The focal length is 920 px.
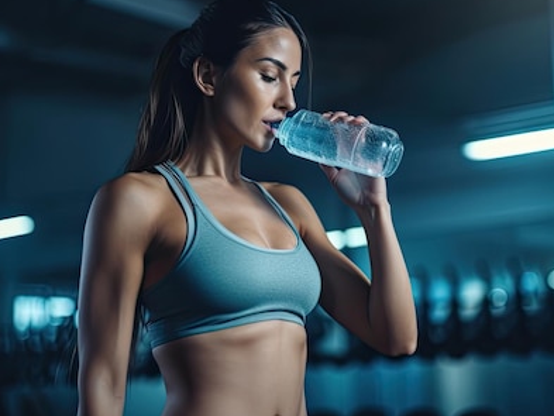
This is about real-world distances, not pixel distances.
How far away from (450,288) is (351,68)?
0.66m

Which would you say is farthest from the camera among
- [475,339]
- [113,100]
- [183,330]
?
[113,100]

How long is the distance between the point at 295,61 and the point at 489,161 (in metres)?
1.22

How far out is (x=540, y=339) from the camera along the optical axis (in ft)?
6.78

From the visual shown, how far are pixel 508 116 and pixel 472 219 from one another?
10.4 inches

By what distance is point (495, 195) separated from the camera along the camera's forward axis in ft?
7.18

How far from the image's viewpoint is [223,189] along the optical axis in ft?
3.57

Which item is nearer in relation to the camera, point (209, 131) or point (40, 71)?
point (209, 131)

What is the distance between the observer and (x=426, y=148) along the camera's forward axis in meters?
2.30

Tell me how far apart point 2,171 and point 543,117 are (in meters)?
1.54

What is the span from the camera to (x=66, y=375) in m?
2.55

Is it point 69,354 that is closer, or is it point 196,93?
point 196,93

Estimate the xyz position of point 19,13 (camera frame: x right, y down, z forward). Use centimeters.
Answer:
(-76, -57, 277)

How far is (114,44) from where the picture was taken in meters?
2.71

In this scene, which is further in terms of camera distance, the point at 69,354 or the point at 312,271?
the point at 69,354

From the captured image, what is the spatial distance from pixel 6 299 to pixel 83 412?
183 centimetres

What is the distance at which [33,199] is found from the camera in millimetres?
2696

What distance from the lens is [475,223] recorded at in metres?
2.20

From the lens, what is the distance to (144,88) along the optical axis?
2694 millimetres

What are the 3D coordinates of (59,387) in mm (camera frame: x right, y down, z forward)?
(-596, 492, 2563)

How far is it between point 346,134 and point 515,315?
1.18 meters

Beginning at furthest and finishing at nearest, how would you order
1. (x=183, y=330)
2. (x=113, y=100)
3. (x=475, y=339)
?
(x=113, y=100)
(x=475, y=339)
(x=183, y=330)

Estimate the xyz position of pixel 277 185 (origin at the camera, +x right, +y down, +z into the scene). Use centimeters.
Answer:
(0, -3, 120)
